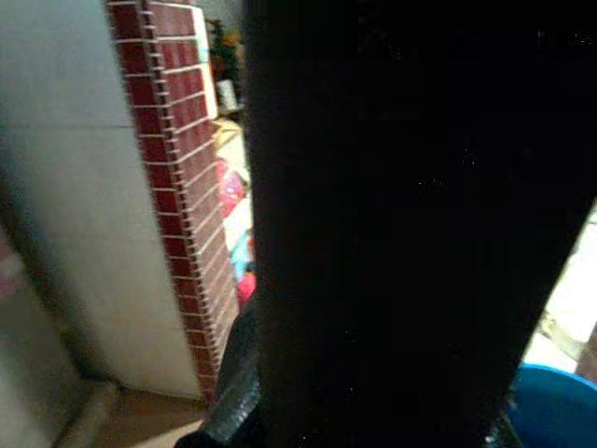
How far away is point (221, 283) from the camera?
0.80 metres

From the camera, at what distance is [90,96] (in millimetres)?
625

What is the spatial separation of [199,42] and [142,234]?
37.2 centimetres

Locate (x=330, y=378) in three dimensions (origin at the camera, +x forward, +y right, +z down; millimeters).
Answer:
(67, 6, 28)

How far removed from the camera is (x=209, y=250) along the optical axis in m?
0.74

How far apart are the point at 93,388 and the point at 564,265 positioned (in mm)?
1049

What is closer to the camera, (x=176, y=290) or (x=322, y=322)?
(x=322, y=322)

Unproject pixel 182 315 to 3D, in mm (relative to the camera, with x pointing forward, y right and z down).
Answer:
(790, -243, 201)

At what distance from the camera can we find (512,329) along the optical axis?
60 millimetres

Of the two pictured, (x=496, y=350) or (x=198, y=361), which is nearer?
(x=496, y=350)

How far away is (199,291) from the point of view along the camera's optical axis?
0.74 m

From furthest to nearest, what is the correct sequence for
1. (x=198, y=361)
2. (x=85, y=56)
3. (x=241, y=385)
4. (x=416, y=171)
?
(x=198, y=361), (x=85, y=56), (x=241, y=385), (x=416, y=171)

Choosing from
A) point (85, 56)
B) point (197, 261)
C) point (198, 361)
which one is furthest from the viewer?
point (198, 361)

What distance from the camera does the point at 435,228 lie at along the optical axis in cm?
5.5

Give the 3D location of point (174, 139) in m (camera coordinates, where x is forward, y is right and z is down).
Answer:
(0.593, -0.194, -0.128)

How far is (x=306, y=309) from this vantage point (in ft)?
0.21

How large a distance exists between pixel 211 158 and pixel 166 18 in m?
0.24

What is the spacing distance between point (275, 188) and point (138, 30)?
579mm

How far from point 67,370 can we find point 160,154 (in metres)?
0.53

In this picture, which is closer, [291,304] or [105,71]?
[291,304]

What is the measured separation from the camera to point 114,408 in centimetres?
90.7

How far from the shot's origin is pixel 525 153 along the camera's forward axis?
0.05m

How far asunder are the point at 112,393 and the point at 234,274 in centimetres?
42.8
